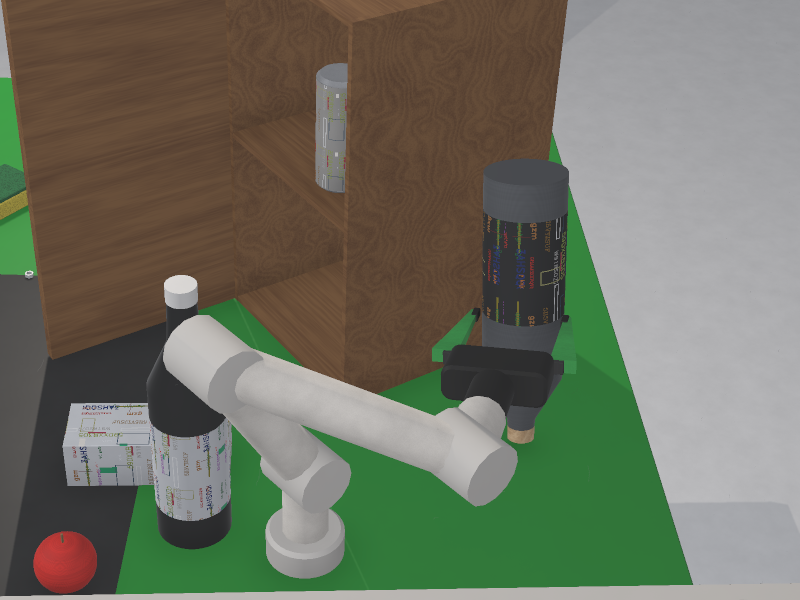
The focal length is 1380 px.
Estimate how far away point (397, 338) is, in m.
1.586
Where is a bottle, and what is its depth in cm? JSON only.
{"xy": [524, 264], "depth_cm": 141.8}
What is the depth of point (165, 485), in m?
1.360
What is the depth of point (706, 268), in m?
3.337
